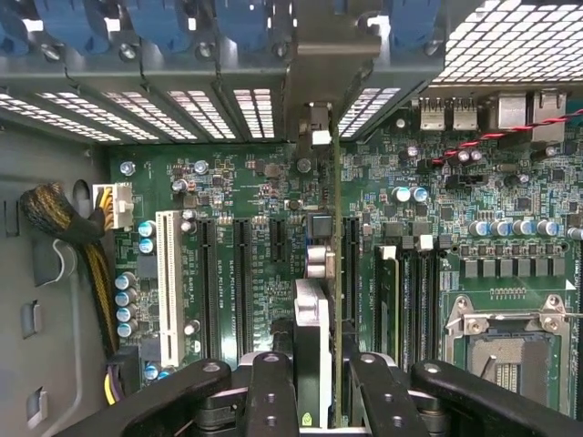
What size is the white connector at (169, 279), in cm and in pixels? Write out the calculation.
Real size ~ 8.5 cm
Edges: (168, 210), (172, 365)
Apparent size = sqrt((172 - 168)**2 + (365 - 210)**2) = 155 px
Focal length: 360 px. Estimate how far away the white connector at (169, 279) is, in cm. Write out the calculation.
Distance from the camera = focal length * real size / apparent size = 360 * 8.5 / 155 = 19.7 cm
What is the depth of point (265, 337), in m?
0.21
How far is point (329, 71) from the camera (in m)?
0.10
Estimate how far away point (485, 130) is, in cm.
19.1
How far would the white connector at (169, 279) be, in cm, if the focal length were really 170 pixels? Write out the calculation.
Distance from the camera = focal length * real size / apparent size = 170 * 8.5 / 155 = 9.3 cm
